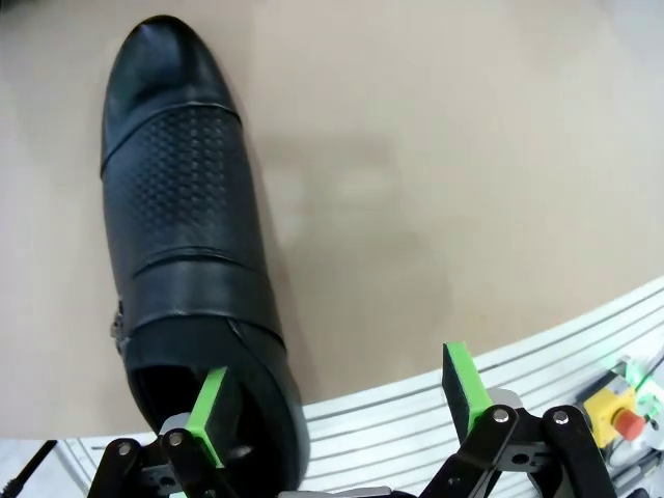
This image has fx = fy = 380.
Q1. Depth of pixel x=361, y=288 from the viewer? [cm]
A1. The depth is 22.7 centimetres.

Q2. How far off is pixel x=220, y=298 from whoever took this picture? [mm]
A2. I'd estimate 138 millimetres.

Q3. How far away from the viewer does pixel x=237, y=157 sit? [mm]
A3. It's 172 millimetres away.

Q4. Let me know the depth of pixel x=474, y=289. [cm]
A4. 23.5 centimetres.

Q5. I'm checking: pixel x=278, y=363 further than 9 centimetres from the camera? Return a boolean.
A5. true

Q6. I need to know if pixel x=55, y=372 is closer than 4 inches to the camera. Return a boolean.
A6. false

